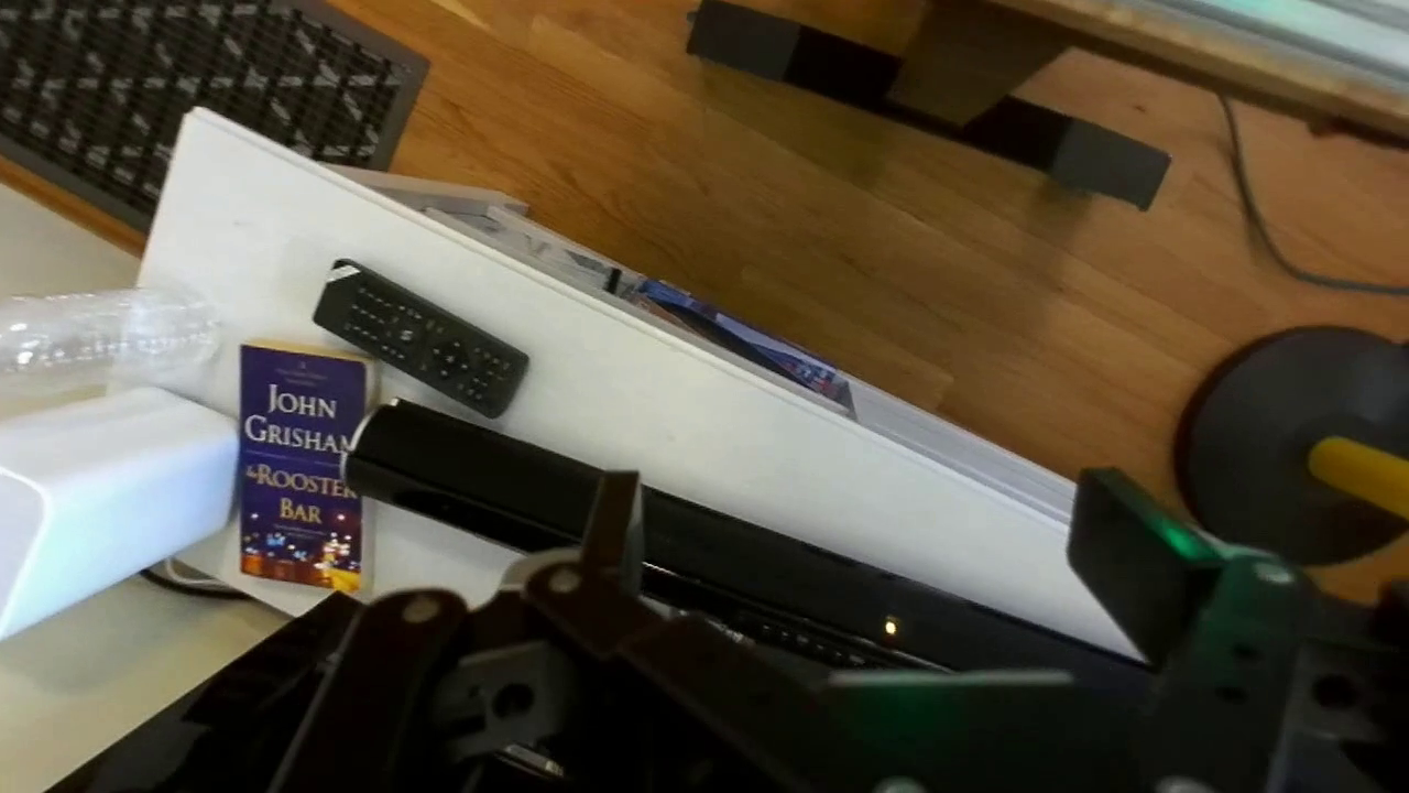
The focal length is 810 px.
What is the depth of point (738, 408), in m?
0.61
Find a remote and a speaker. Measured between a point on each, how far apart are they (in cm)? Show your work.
Remote: at (374, 312), depth ≈ 61.3 cm
Speaker: at (115, 460), depth ≈ 55.1 cm
Offset across the image ≈ 18.6 cm
Depth offset = 61.3 - 55.1 = 6.2 cm
Distance = √(offset across the image² + depth offset²) = √(18.6² + 6.2²) = 19.6 cm
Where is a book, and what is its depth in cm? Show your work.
Position in the image: (305, 387)
Opposite edges: (301, 584), (307, 348)
Apparent span = √((307 - 301)² + (584 - 348)²) = 236 px
True span ≈ 19.9 cm
Depth = focal length × true span / apparent span = 810 × 19.9 / 236 = 68.3 cm
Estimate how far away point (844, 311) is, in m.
1.21
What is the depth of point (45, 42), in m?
1.34
